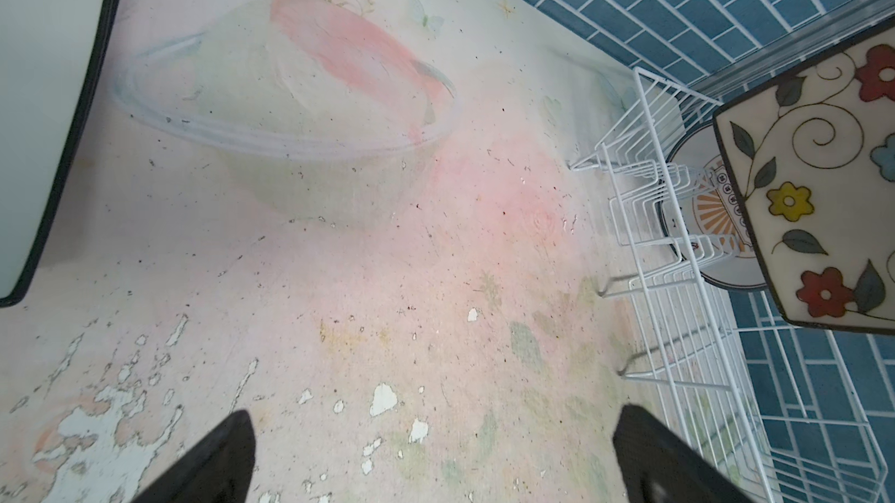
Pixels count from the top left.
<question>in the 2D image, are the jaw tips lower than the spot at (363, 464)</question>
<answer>no</answer>
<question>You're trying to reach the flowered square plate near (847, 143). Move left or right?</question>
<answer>right</answer>
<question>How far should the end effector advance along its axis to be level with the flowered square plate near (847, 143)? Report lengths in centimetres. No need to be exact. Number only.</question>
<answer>24</answer>
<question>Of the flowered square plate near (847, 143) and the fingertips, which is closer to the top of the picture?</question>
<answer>the flowered square plate near (847, 143)</answer>
